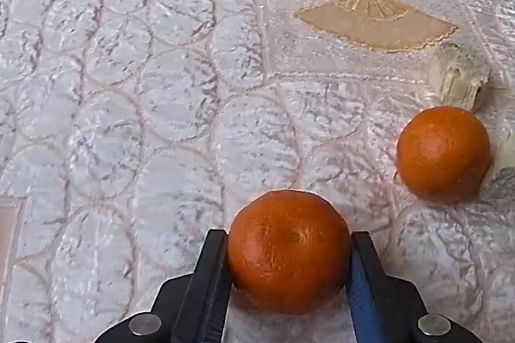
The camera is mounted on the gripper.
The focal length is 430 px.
As a shutter curtain closes across the frame starting from the right, which is hidden last, the mandarin at pixel (x=291, y=253) or the embroidered fan? the mandarin
In 'from the camera, the mandarin at pixel (x=291, y=253) is on the ___ of the embroidered fan', which option is incorrect, right or left? right
Suppose the image is mirrored top-to-bottom; is the mandarin at pixel (x=291, y=253) then positioned higher in it than the embroidered fan? yes
If the two objects were slid sideways until they lined up along the camera's line of sight, which would block the other from view, the embroidered fan or the mandarin at pixel (x=291, y=253)? the mandarin
